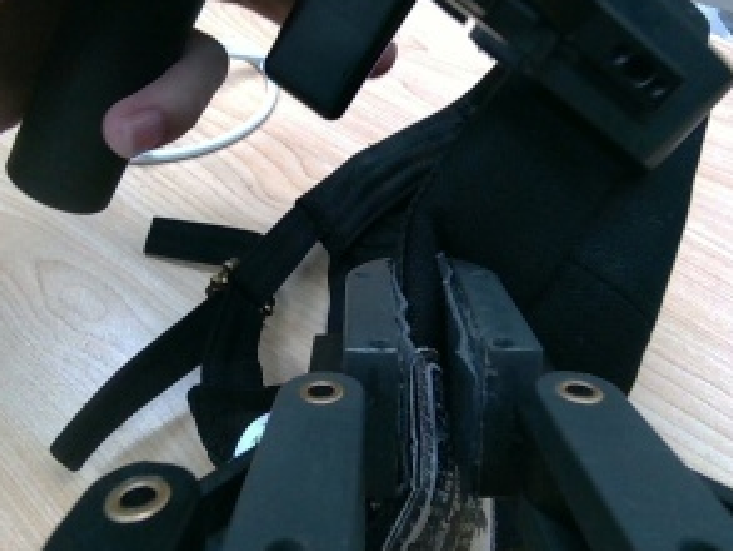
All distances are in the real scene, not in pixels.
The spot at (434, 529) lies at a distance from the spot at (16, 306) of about 197 mm.
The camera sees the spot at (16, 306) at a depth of 212 mm.
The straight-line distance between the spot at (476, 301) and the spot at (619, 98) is 39 mm.
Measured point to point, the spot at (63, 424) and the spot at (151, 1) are 135 mm apart.
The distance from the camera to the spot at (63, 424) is 180 mm.
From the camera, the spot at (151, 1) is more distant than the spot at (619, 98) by 48 mm.
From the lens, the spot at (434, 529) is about 82 mm away.
